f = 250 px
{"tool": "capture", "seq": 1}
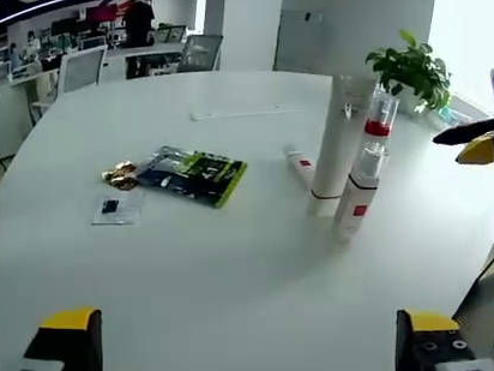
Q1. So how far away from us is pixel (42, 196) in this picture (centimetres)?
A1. 30 centimetres from the camera.

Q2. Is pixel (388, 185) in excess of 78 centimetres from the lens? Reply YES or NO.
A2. NO.

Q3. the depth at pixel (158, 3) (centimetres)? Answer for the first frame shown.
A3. Its depth is about 429 centimetres.

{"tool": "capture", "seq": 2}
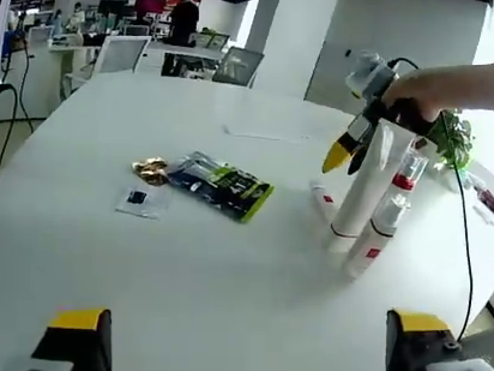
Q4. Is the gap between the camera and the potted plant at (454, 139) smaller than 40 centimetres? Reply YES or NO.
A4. NO.

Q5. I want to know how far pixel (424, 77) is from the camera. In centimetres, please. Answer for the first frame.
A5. About 74 centimetres.

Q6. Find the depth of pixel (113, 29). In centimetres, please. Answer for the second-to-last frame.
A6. Its depth is about 327 centimetres.

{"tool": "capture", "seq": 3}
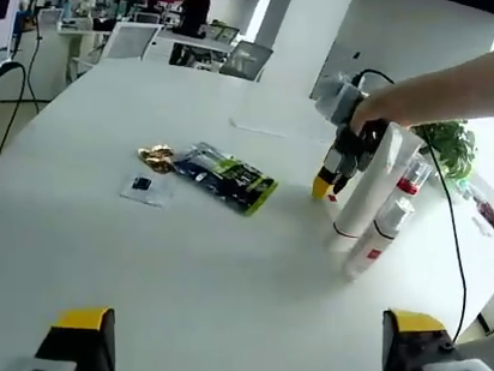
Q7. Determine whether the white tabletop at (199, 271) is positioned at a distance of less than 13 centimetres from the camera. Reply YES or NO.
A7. NO.

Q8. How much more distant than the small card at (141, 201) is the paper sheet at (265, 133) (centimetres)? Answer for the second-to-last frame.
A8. Something like 33 centimetres.

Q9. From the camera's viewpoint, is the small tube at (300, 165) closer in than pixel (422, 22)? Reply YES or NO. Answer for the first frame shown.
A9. YES.

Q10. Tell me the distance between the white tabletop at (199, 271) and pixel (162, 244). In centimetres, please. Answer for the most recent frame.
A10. Best guess: 5 centimetres.

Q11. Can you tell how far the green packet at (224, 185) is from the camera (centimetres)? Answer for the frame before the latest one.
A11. Close to 38 centimetres.

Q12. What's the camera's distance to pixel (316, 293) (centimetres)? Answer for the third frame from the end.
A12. Roughly 22 centimetres.

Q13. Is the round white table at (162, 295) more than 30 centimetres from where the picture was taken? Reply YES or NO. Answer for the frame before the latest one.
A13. NO.

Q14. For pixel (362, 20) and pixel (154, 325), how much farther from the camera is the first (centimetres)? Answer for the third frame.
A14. Estimated 270 centimetres.

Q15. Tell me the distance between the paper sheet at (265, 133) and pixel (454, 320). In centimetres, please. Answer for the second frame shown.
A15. The distance is about 58 centimetres.

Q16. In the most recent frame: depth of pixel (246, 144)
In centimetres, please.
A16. Approximately 51 centimetres.

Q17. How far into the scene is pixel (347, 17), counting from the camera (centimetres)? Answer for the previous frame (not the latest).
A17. It's roughly 299 centimetres from the lens.

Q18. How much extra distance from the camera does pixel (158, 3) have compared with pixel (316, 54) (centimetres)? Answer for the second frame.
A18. Around 80 centimetres deeper.

